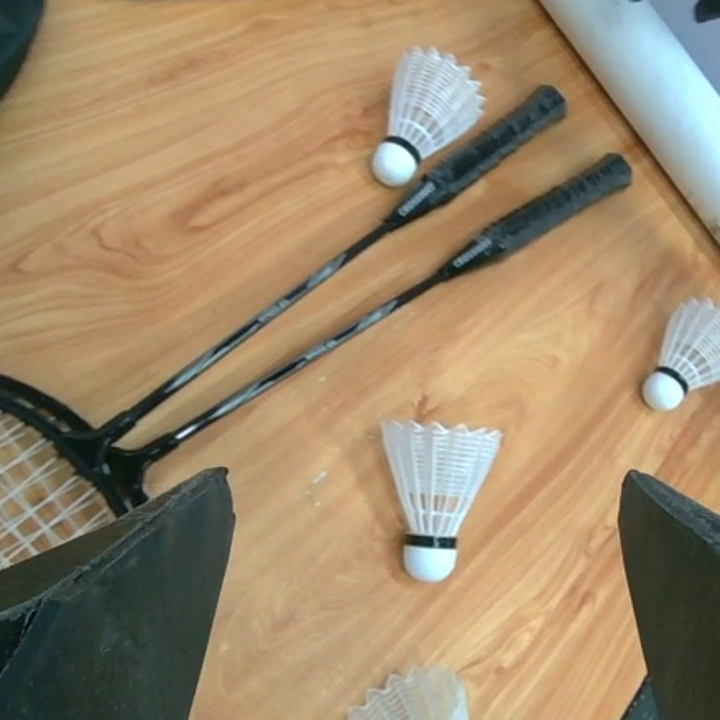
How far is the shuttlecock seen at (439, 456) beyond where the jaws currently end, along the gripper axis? Approximately 0.112 m
